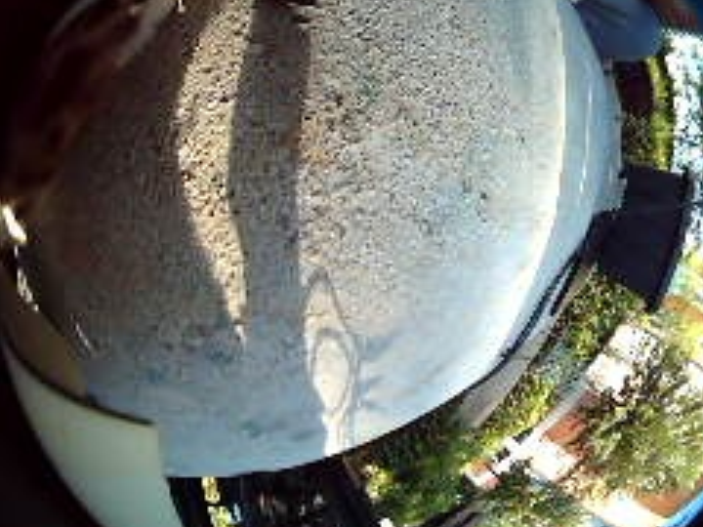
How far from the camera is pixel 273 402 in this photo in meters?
0.12

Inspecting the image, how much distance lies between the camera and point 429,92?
70mm

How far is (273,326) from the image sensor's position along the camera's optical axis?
0.09 m

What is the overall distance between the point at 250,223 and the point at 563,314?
5.05 m

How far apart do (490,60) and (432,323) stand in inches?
6.51

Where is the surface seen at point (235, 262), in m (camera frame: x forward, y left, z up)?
(0.075, 0.041, 0.000)

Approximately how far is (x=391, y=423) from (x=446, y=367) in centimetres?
9.7

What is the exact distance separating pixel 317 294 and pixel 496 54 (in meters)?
0.15

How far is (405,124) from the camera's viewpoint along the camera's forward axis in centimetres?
7.3

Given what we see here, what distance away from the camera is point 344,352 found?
0.12 meters

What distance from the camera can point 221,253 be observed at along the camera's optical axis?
0.07 m

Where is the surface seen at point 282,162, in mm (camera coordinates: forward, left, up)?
(66, 23, 31)

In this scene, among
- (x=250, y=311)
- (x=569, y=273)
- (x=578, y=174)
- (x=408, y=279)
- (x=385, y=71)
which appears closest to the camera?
(x=385, y=71)

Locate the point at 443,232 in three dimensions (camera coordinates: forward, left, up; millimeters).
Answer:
(107, -48, 15)

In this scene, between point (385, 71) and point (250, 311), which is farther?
point (250, 311)

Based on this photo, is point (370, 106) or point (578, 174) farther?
point (578, 174)

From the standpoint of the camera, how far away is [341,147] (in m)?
0.07

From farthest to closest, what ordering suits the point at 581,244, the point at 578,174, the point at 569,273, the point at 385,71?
1. the point at 569,273
2. the point at 581,244
3. the point at 578,174
4. the point at 385,71

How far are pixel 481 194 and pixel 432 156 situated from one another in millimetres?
46

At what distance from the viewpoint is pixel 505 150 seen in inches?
3.90

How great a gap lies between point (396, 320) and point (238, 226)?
0.10 m

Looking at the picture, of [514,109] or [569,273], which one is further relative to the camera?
[569,273]

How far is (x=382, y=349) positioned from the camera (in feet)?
0.44
